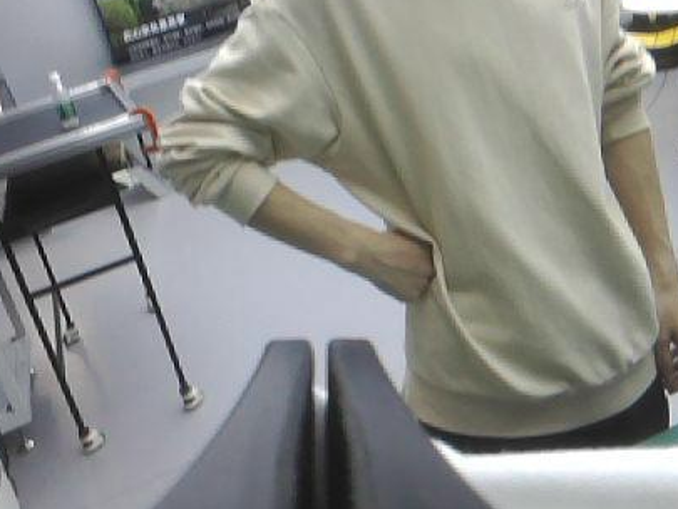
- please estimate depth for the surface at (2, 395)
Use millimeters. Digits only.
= 3305
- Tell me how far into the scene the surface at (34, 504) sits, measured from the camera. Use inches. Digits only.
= 112.0
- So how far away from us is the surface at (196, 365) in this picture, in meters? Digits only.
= 3.338
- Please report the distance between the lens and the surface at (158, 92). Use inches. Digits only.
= 181.8
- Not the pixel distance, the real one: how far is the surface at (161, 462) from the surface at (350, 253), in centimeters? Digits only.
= 209.5
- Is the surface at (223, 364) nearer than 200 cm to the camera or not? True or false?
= False.
